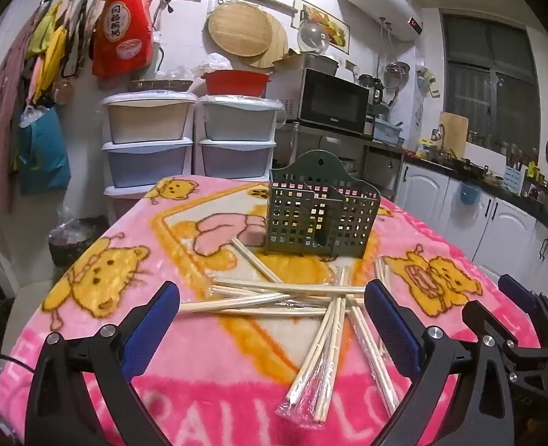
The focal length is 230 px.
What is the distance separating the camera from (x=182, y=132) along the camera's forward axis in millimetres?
748

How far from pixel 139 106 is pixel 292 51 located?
30.01 inches

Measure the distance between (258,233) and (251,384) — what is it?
0.285 meters

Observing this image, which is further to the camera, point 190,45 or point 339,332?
point 190,45

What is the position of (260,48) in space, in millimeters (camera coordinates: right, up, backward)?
(-65, 947, -959)

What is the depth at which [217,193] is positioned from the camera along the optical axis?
604 mm

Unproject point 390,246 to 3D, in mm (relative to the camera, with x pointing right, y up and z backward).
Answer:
(240, -47, -419)

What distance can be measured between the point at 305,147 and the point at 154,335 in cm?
150.0

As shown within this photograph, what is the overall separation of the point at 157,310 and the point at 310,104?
1028 mm

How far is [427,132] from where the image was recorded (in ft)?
5.728

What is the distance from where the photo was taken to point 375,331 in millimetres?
218

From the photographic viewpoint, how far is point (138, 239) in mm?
337

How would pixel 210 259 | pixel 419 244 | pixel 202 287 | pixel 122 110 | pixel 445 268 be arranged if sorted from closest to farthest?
pixel 202 287 < pixel 210 259 < pixel 445 268 < pixel 419 244 < pixel 122 110

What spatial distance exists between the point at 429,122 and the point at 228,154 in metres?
2.068

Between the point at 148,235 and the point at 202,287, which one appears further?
the point at 148,235

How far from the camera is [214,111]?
738 mm

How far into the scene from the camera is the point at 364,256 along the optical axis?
0.373 metres

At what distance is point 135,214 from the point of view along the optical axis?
42.0 cm

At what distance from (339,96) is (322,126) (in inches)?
7.37

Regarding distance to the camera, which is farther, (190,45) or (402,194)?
(402,194)

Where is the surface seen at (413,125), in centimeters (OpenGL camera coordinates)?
(132.9, 92.6, -170.4)

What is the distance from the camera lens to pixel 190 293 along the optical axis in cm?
24.8

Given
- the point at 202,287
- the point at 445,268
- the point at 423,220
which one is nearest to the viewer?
the point at 202,287
